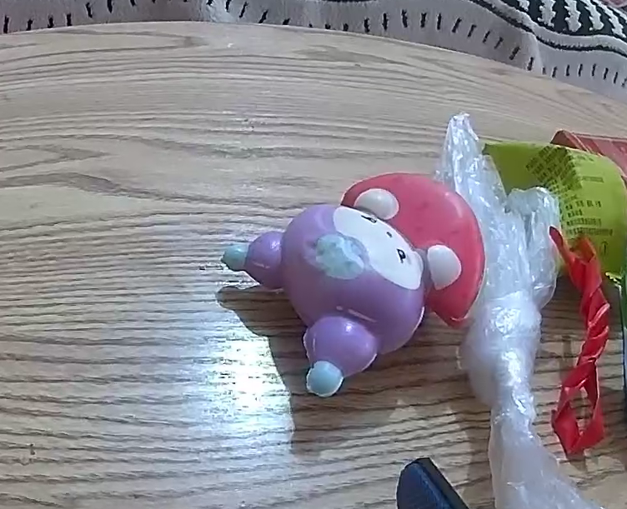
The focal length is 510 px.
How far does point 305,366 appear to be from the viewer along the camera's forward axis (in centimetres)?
15.9

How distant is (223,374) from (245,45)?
263 millimetres

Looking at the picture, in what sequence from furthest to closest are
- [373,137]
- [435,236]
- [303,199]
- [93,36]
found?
[93,36] > [373,137] > [303,199] > [435,236]

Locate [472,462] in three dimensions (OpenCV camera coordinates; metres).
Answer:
(0.053, 0.062, 0.147)

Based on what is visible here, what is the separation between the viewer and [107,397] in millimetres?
136

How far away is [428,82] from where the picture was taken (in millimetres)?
351

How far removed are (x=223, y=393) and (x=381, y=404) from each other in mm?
49

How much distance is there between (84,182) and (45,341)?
0.085 m

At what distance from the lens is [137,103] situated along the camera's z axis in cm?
25.8

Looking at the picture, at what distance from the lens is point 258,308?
0.172 meters

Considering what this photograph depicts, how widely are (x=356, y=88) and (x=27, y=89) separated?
0.200 m

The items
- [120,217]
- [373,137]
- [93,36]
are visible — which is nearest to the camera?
[120,217]

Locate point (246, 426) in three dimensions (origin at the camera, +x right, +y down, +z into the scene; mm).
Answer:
(-18, 49, 140)

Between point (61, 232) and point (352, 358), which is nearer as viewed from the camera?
point (352, 358)

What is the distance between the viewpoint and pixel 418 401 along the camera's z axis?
0.159m

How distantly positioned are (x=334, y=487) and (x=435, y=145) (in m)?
0.206

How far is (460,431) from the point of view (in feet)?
0.506

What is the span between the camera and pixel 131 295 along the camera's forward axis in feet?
0.541

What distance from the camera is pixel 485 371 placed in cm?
15.1

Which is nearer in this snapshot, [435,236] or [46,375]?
[46,375]

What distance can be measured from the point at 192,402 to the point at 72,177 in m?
0.122

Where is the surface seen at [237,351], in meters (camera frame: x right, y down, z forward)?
(-0.024, 0.031, 0.158)

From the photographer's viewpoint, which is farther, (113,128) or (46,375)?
(113,128)
